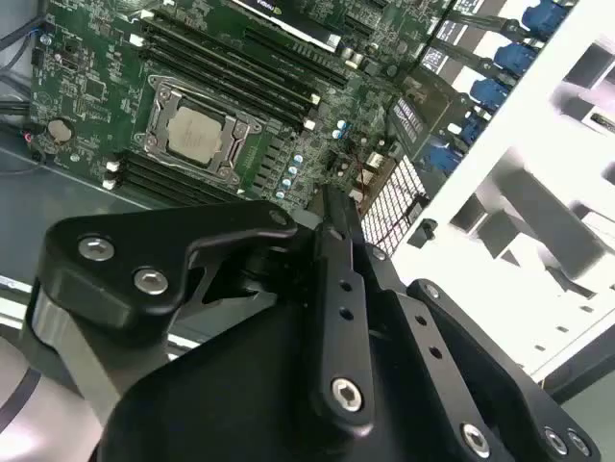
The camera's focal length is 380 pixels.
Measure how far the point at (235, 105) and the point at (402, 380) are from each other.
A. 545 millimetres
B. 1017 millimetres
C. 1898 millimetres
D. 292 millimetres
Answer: D
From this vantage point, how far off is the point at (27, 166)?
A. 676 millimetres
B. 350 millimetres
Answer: B
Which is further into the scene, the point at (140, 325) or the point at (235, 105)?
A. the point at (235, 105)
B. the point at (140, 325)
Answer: A
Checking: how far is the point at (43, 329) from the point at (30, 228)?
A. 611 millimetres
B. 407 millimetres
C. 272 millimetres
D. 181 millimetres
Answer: C
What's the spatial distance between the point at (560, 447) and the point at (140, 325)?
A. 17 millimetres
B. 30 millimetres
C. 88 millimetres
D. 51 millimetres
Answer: C
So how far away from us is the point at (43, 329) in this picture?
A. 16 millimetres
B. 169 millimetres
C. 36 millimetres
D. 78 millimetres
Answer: D
